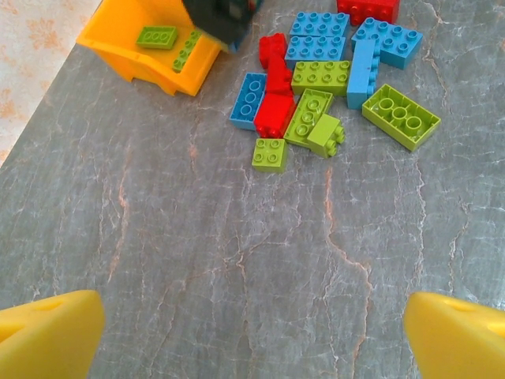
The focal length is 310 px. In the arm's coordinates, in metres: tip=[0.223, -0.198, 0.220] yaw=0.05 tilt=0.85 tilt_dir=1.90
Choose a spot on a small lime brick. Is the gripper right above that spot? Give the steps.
Small lime brick: pixel (271, 151)
Spot straight below the gripper: (326, 305)
Offset right in the image ≈ -0.042 m
Offset up in the image ≈ 0.152 m
Image right, in the arm's axes = (cos(yaw), sin(yaw)) = (cos(0.05), sin(0.05)) = (0.999, 0.050)
Image up, in the arm's axes = (-sin(yaw), cos(yaw)) = (-0.050, 0.999)
Move = offset right * image right + offset up * image up = -0.042 * (0.999, 0.050) + 0.152 * (-0.050, 0.999) = (-0.050, 0.150) m
New position = tip + move = (0.223, -0.198) + (-0.050, 0.150) = (0.173, -0.048) m
Distance to move = sqrt((-0.050)^2 + 0.150^2) = 0.158 m
Lined up (within 0.02 m)? 0.158 >= 0.02, so no
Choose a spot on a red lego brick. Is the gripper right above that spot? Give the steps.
Red lego brick: pixel (272, 118)
Spot straight below the gripper: (326, 305)
Offset right in the image ≈ -0.036 m
Offset up in the image ≈ 0.184 m
Image right, in the arm's axes = (cos(yaw), sin(yaw)) = (cos(0.05), sin(0.05)) = (0.999, 0.050)
Image up, in the arm's axes = (-sin(yaw), cos(yaw)) = (-0.050, 0.999)
Move = offset right * image right + offset up * image up = -0.036 * (0.999, 0.050) + 0.184 * (-0.050, 0.999) = (-0.045, 0.182) m
New position = tip + move = (0.223, -0.198) + (-0.045, 0.182) = (0.178, -0.016) m
Distance to move = sqrt((-0.045)^2 + 0.182^2) = 0.187 m
Lined up (within 0.02 m)? 0.187 >= 0.02, so no
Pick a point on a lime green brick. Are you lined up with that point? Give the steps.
Lime green brick: pixel (390, 110)
Spot straight below the gripper: (326, 305)
Offset right in the image ≈ 0.078 m
Offset up in the image ≈ 0.174 m
Image right, in the arm's axes = (cos(yaw), sin(yaw)) = (cos(0.05), sin(0.05)) = (0.999, 0.050)
Image up, in the arm's axes = (-sin(yaw), cos(yaw)) = (-0.050, 0.999)
Move = offset right * image right + offset up * image up = 0.078 * (0.999, 0.050) + 0.174 * (-0.050, 0.999) = (0.069, 0.178) m
New position = tip + move = (0.223, -0.198) + (0.069, 0.178) = (0.292, -0.020) m
Distance to move = sqrt(0.069^2 + 0.178^2) = 0.191 m
Lined up (within 0.02 m)? 0.191 >= 0.02, so no
